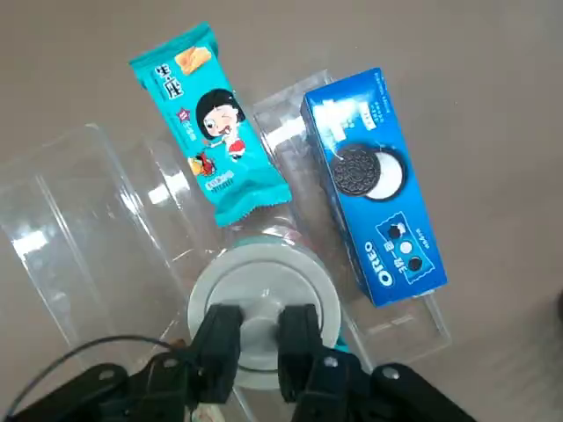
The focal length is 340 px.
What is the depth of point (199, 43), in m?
0.211
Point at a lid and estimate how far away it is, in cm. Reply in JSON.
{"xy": [262, 276], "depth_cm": 16.2}
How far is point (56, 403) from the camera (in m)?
0.083
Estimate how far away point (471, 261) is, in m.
0.349
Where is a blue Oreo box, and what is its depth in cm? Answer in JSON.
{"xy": [370, 184], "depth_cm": 25.6}
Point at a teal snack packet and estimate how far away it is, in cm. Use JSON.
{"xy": [180, 74], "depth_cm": 20.9}
